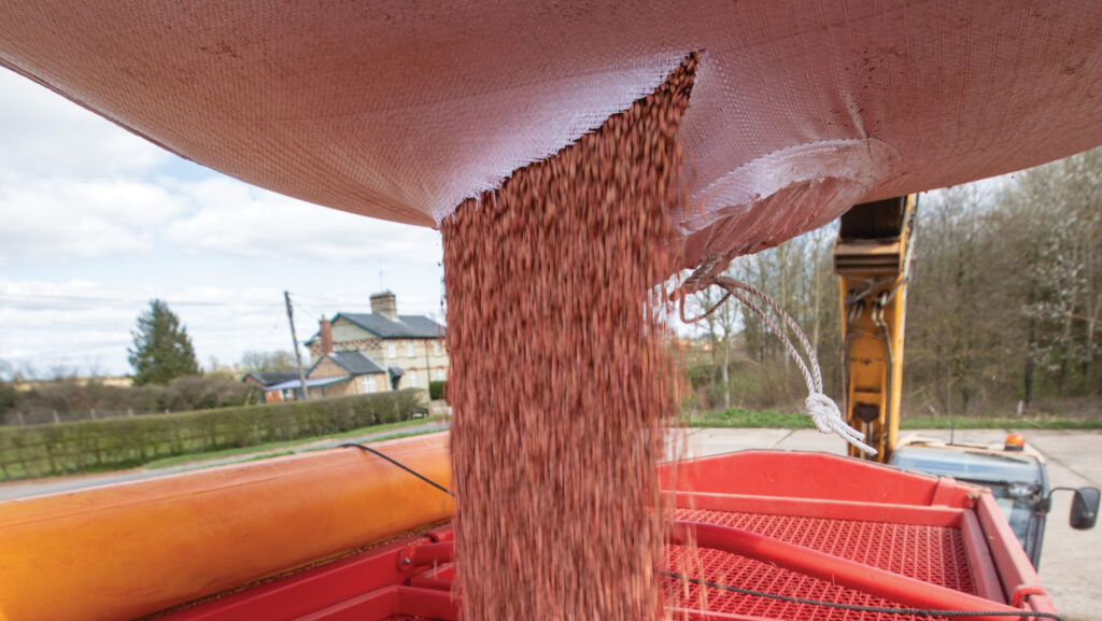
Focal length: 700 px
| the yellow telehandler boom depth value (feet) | 15.1 |
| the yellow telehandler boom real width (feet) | 1.3 |
